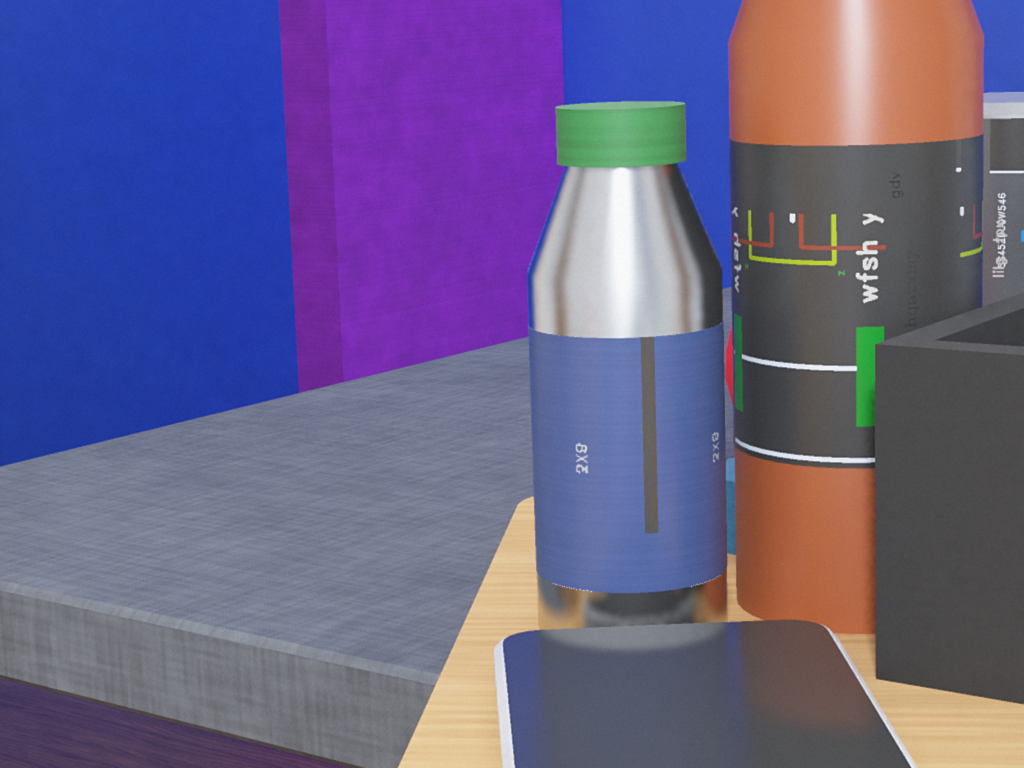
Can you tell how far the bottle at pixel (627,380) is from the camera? 48.4 centimetres
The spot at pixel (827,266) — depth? 49.2 centimetres
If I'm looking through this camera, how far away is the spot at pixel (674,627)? 48.8 centimetres
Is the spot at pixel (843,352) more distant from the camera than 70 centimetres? no
